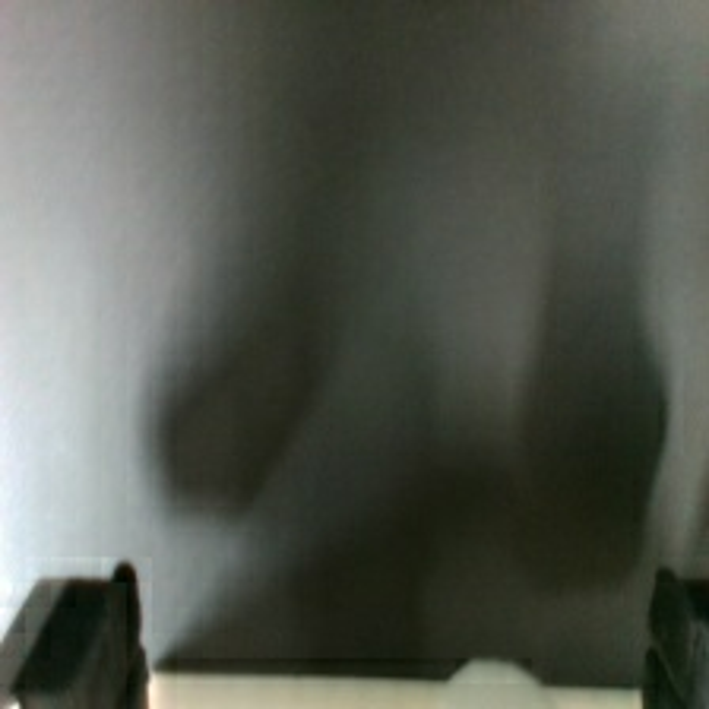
Camera distance of pixel (x=609, y=45) in centimeters?
=> 6.9
What's the distance to pixel (x=678, y=188) from the camera position in centimeters?
=> 7.4
Ranking pixel (x=175, y=121) and pixel (x=159, y=618) by distance from the camera, which comes out farther?
=> pixel (x=159, y=618)
So how far away from us is pixel (x=593, y=413) in this picture in centimeters?
=> 8.5
How far into the scene is pixel (x=140, y=397), counting from the camera in centimeters?
=> 8.4
Pixel (x=191, y=457) — depth in centimeters?
=> 8.7
